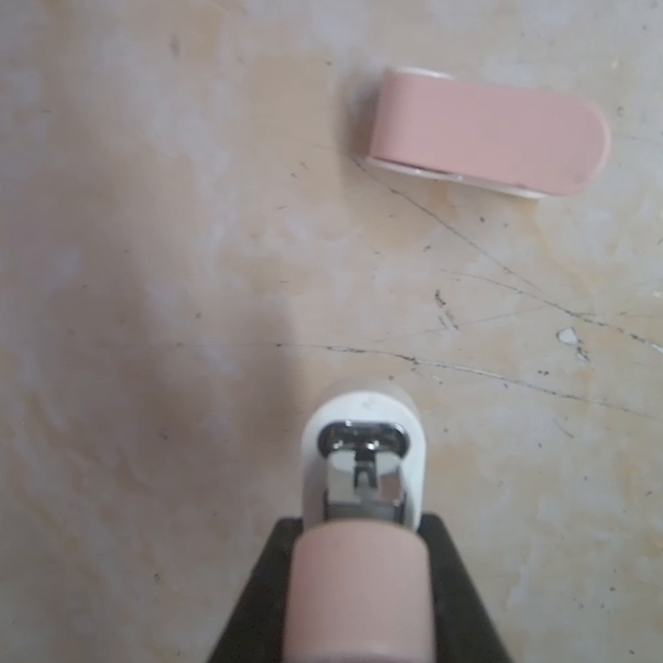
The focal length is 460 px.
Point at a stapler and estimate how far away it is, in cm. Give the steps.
Pixel: (486, 134)
Opposite edges: (374, 112), (607, 157)
Span in pixels = √((607 − 374)² + (157 − 112)²) = 237 px
Physical span ≈ 6.2 cm
Distance = focal length × physical span ÷ span in pixels = 460 × 6.2 ÷ 237 = 12.0 cm
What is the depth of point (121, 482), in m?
0.215
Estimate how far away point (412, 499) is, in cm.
9.7
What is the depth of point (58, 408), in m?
0.209
